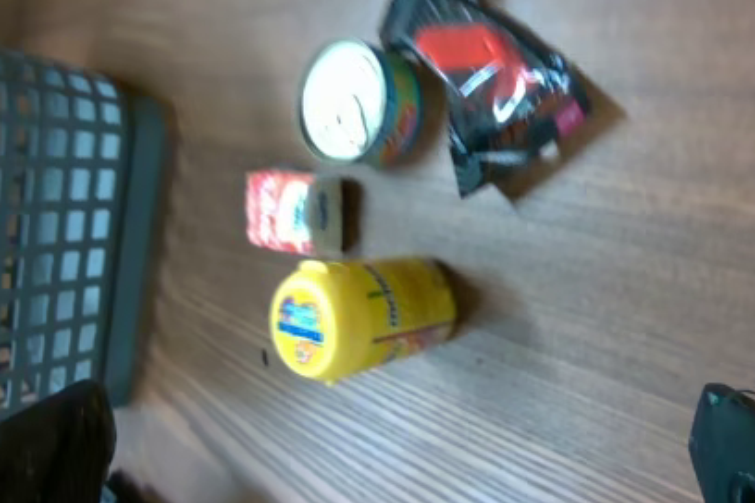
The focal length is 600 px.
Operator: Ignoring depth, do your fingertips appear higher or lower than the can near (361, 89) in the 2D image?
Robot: lower
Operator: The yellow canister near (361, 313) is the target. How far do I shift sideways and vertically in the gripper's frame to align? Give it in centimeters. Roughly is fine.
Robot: 2 cm left, then 10 cm down
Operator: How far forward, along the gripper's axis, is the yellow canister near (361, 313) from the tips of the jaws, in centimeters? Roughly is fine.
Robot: approx. 17 cm
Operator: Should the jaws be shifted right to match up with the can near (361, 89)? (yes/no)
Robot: no
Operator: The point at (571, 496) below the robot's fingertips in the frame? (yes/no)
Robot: yes
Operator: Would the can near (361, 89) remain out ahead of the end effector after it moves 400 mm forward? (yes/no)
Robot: no
